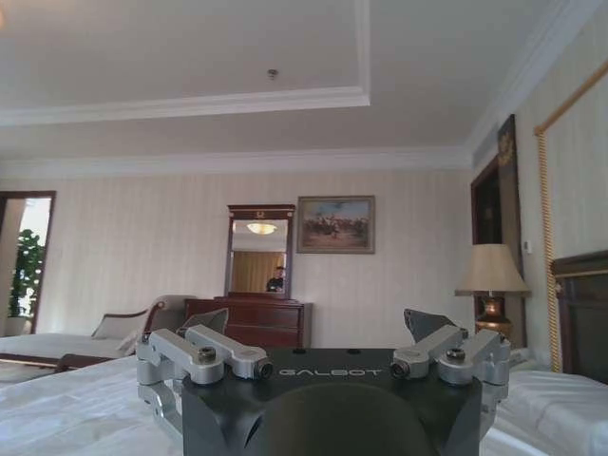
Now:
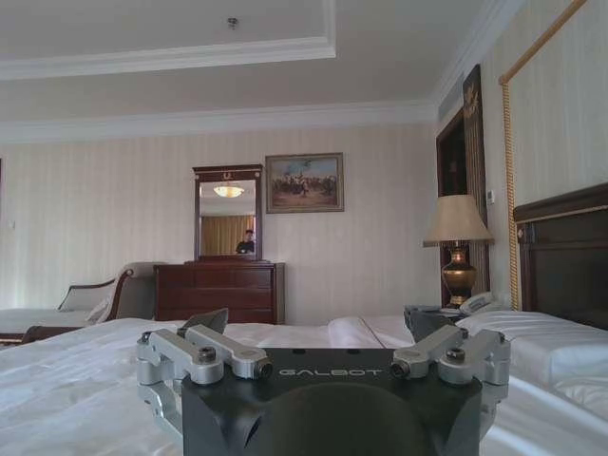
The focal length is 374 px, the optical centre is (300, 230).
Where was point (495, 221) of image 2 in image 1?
[532, 273]
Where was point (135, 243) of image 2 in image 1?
[168, 276]
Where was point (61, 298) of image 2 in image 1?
[95, 326]
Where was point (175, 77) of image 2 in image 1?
[217, 121]
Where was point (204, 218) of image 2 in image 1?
[237, 253]
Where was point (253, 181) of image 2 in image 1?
[285, 221]
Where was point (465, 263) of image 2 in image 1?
[500, 315]
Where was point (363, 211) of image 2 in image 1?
[394, 255]
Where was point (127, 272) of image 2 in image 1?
[159, 304]
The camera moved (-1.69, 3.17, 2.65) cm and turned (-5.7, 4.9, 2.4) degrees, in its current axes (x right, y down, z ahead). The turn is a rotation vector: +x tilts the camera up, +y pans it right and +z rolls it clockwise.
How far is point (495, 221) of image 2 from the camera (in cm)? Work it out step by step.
In image 1: (532, 273)
Lens distortion: small
With the camera's turn undone = (532, 273) rotated by (5.7, -4.9, -2.4) degrees = (490, 226)
Shift in x = 490 - 495 = -5 px, too small to triangulate
Depth ≈ 235.6 cm
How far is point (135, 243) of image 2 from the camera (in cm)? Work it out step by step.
In image 1: (168, 276)
Lens distortion: small
With the camera's turn undone = (168, 276) rotated by (5.7, -4.9, -2.4) degrees = (133, 246)
Shift in y = 246 - 243 = 3 px, too small to triangulate
Depth ≈ 398.0 cm
